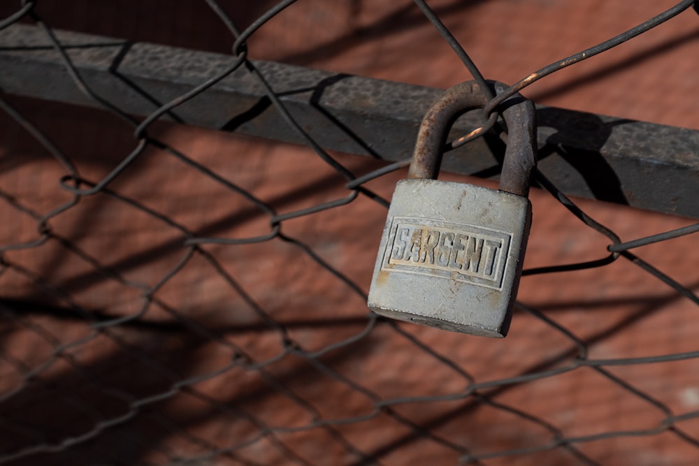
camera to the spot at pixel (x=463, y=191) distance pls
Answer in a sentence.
From the viewpoint of this photo, the spot at pixel (x=463, y=191) is 303 millimeters away.
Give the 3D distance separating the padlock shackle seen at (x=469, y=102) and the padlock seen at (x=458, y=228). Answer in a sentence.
As the crow flies, the padlock shackle seen at (x=469, y=102) to the padlock seen at (x=458, y=228) is 43 millimeters.
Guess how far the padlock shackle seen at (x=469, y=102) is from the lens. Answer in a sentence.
Measured from the camera, the padlock shackle seen at (x=469, y=102) is 315 millimeters away.
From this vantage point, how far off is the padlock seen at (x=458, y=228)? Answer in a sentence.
In camera coordinates, the padlock seen at (x=458, y=228) has a depth of 302 millimeters.
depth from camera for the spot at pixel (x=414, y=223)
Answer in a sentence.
Measured from the camera, the spot at pixel (x=414, y=223) is 307 millimeters away.
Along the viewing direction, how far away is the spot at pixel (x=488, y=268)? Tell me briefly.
The depth of the spot at pixel (x=488, y=268) is 298 millimeters.
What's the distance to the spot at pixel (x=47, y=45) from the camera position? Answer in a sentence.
The spot at pixel (x=47, y=45) appears at a camera distance of 374 millimeters.
